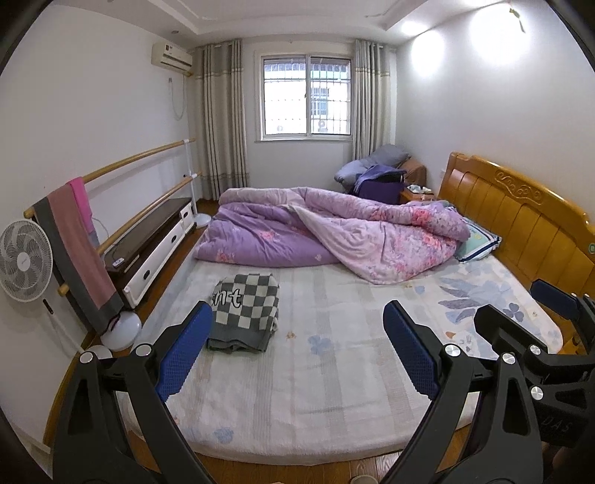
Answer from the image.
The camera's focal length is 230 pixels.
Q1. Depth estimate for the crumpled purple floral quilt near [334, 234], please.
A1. 1.19m

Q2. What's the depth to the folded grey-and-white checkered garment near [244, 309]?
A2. 0.81m

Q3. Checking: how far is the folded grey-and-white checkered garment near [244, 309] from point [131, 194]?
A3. 1.87m

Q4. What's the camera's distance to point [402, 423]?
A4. 0.46m

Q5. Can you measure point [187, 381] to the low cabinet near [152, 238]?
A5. 1.59m

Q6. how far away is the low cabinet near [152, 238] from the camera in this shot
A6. 1.77m

